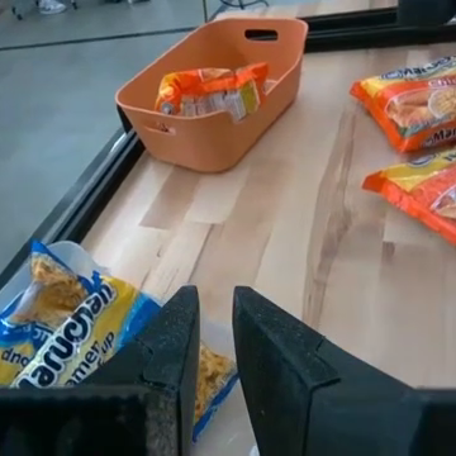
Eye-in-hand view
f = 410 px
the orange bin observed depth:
0.400 m
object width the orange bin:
0.216 m
